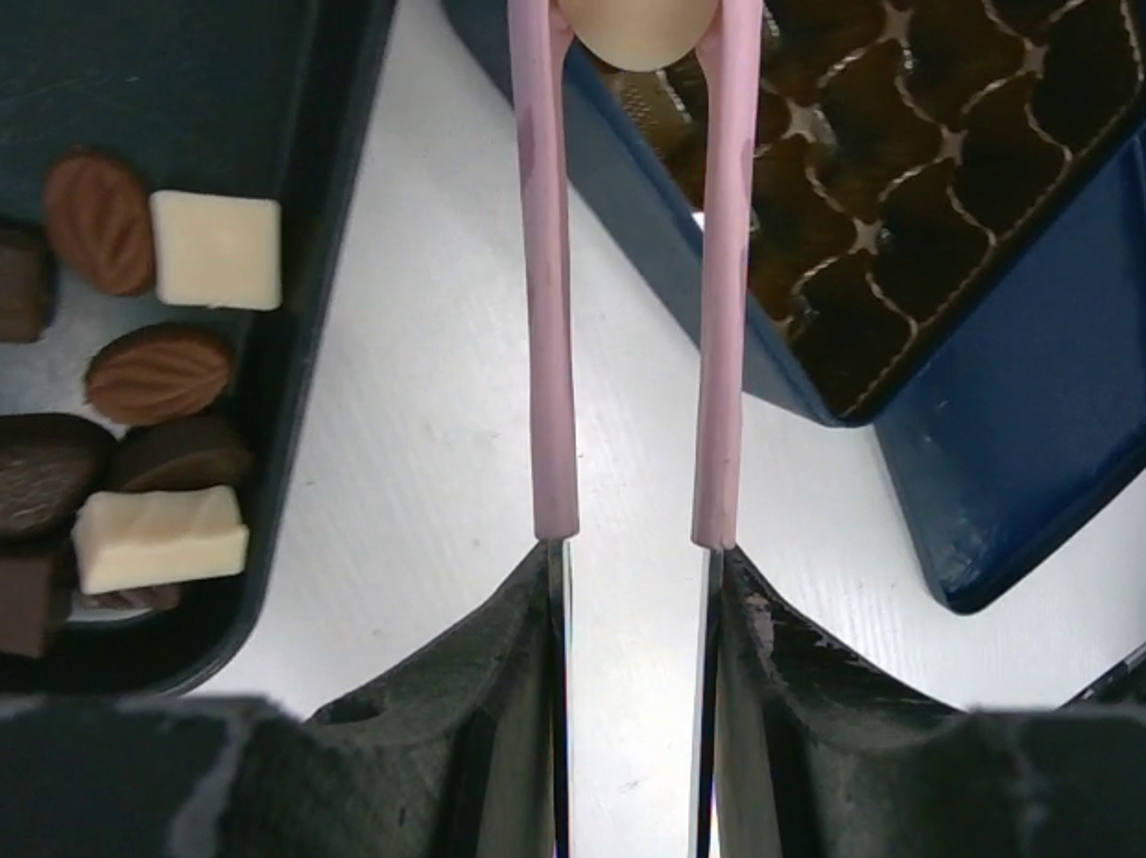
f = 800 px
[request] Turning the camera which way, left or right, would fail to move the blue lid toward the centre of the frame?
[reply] left
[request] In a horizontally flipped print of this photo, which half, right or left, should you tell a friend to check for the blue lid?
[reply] left
